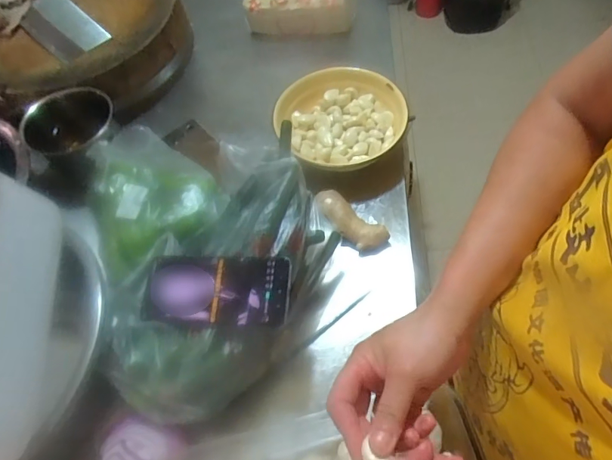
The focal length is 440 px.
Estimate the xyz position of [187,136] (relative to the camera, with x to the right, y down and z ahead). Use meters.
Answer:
(-0.202, -0.163, 0.776)

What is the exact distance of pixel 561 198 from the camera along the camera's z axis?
334 mm

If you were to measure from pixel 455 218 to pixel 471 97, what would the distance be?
27.34 inches

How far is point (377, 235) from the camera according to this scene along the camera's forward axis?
2.011 feet

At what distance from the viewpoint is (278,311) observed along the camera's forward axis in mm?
468

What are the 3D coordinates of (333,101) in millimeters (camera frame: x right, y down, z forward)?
(47, -217, 725)

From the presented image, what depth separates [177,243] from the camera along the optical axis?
0.581 metres

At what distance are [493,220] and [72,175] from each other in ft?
2.098

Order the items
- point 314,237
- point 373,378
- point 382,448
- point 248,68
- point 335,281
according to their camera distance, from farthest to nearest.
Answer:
point 248,68, point 335,281, point 314,237, point 373,378, point 382,448

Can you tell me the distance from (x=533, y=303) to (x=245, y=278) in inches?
11.43

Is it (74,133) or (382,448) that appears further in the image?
(74,133)

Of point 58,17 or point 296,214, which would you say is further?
point 58,17

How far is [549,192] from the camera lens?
13.21 inches

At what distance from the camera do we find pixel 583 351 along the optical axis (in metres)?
0.247

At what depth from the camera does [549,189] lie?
0.336 meters

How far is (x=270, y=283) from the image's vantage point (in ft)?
1.569

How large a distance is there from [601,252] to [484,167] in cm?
150.8

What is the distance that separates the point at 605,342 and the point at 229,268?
36.1cm

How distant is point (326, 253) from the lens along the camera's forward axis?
57.7 cm

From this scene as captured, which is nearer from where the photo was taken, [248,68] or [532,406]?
[532,406]

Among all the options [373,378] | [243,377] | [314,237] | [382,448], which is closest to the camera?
[382,448]

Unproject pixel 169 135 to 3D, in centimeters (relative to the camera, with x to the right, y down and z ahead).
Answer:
(-23.6, -16.8, 78.9)

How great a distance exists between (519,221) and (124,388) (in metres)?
0.418
